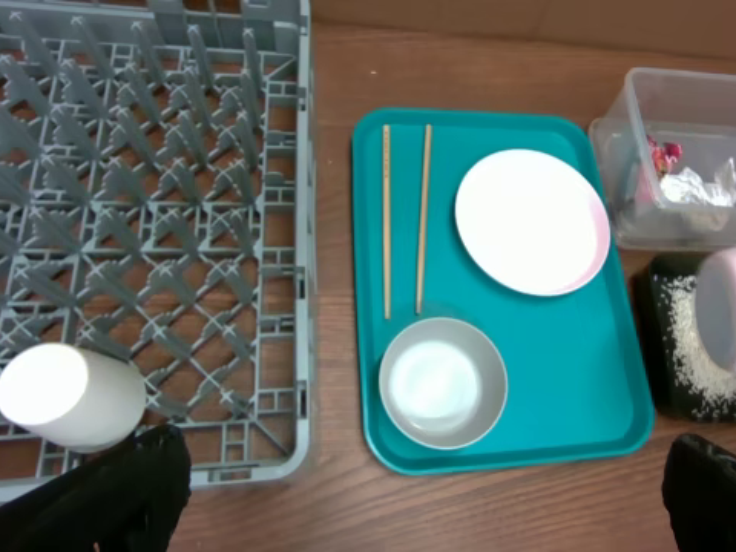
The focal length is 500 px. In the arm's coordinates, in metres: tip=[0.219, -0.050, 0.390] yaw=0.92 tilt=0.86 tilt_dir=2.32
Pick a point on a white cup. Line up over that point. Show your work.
White cup: at (68, 390)
Where the gripper would land: (339, 473)
Offset right in the picture: about -0.191 m
Offset up in the picture: about 0.048 m
Picture right, in the arm's axes = (cos(yaw), sin(yaw)) = (cos(0.92), sin(0.92)) = (0.606, 0.796)
Picture up, in the arm's axes = (-sin(yaw), cos(yaw)) = (-0.796, 0.606)
Move = offset right * picture right + offset up * picture up = -0.191 * (0.606, 0.796) + 0.048 * (-0.796, 0.606) = (-0.154, -0.123) m
Target = tip + move = (0.219, -0.050) + (-0.154, -0.123) = (0.065, -0.173) m
Distance to move = sqrt((-0.154)^2 + (-0.123)^2) = 0.197 m
Lined up already (within 0.02 m)? 0.197 >= 0.02, so no
